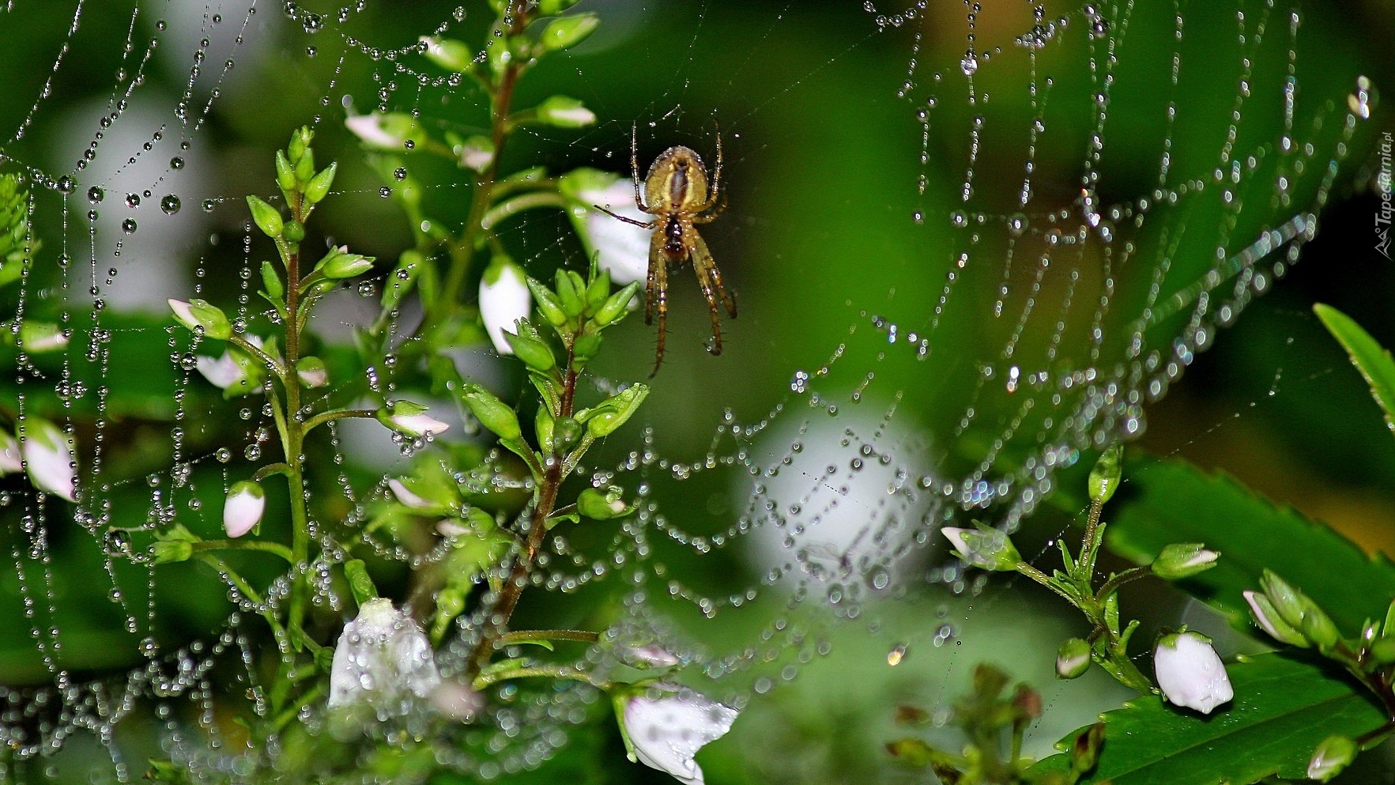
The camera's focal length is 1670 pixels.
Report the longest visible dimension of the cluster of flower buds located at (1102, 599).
Approximately 2.6 cm.
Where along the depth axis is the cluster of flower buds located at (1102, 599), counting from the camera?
Approximately 13.3 cm.
